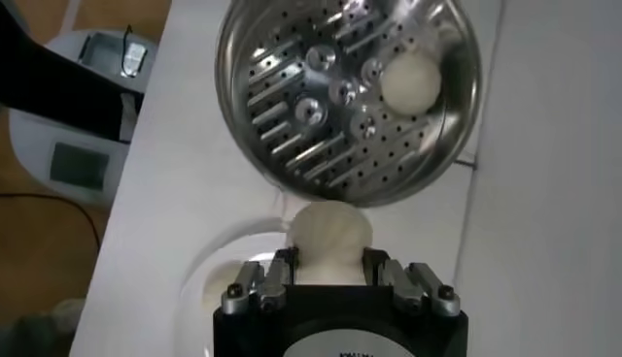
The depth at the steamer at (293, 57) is 41.0 centimeters.
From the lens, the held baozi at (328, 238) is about 23.1 centimeters away.
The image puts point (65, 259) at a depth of 122.7 centimeters.
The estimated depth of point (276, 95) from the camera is 40.5 centimeters.
